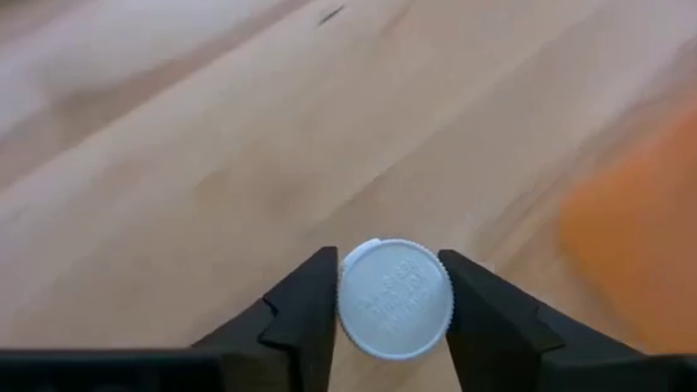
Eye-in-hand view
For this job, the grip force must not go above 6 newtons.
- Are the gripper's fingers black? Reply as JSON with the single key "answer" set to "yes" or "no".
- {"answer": "yes"}
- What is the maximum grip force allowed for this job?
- 6 newtons
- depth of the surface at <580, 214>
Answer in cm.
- 18.6 cm
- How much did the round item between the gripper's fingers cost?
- The photo can't show what it cost.
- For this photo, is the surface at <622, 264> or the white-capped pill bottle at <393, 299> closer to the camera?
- the white-capped pill bottle at <393, 299>
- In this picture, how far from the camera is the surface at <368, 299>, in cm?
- 9.0 cm
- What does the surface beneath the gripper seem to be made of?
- It seems to be made of wood.
